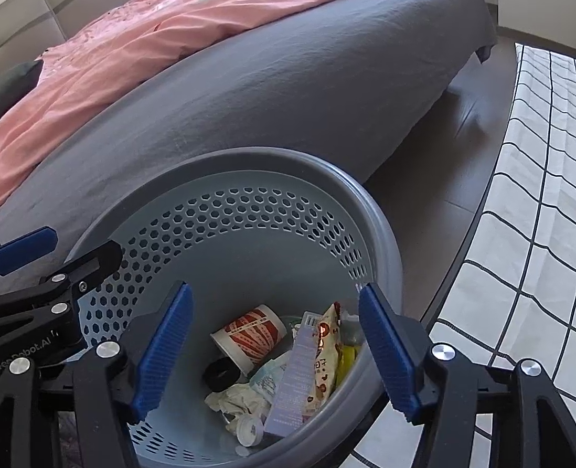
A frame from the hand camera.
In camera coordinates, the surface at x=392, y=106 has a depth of 21.1 inches.
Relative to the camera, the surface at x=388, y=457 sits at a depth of 4.5 inches.
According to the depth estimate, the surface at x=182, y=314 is 4.2 inches from the camera.
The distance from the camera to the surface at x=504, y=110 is 37.2 inches.
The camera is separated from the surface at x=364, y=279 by 8.7 inches.
